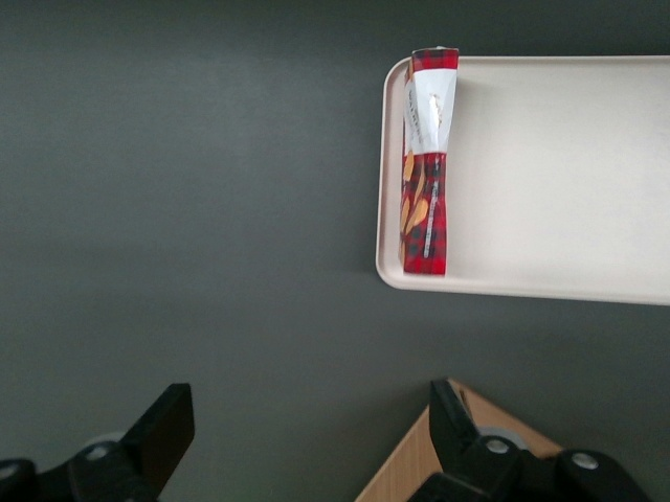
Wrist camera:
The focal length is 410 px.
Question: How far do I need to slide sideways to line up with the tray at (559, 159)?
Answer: Right 0.264 m.

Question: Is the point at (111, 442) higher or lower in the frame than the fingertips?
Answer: Lower.

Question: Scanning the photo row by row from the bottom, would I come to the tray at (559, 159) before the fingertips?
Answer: No.

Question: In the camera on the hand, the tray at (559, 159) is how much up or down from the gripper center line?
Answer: Up 0.111 m.

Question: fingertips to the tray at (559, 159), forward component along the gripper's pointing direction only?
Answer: 0.313 m.

